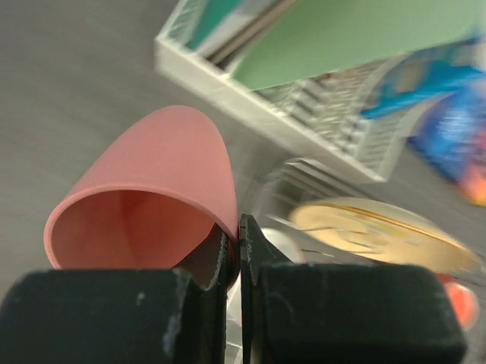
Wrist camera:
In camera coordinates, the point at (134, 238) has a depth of 16.3 cm.
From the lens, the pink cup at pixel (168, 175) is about 10.9 cm away.
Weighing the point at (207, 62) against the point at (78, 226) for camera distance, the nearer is the point at (78, 226).
